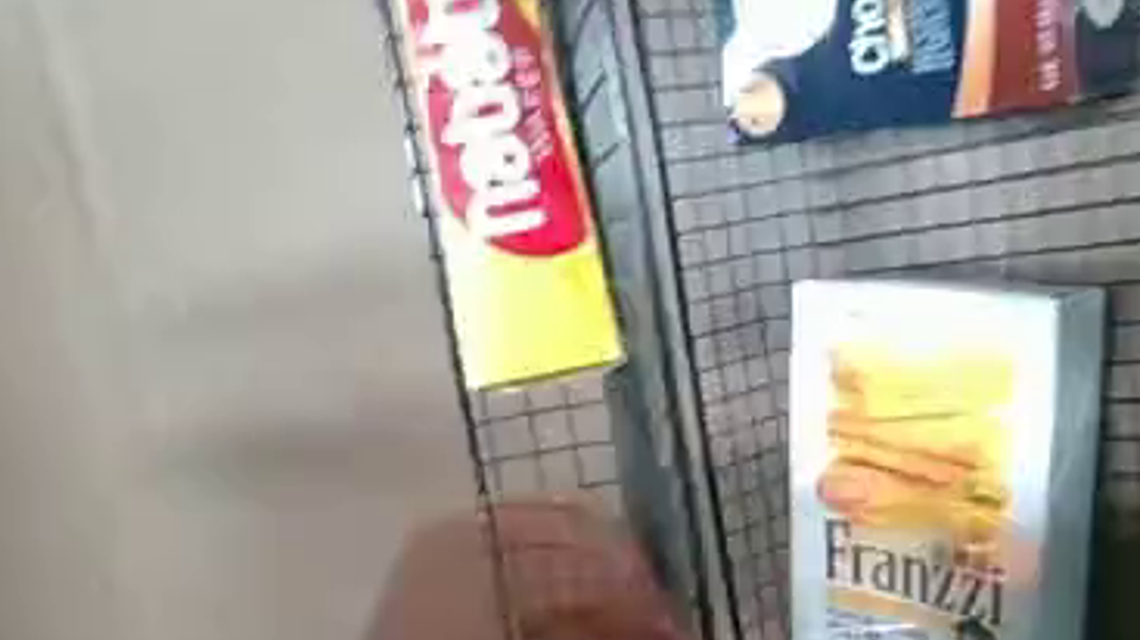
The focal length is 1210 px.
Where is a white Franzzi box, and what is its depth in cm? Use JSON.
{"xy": [945, 507], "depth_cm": 39.3}
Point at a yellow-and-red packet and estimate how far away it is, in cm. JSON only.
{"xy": [495, 119], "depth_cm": 25.8}
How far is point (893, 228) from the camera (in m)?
0.436
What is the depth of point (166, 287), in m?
0.845
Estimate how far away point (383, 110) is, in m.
0.625
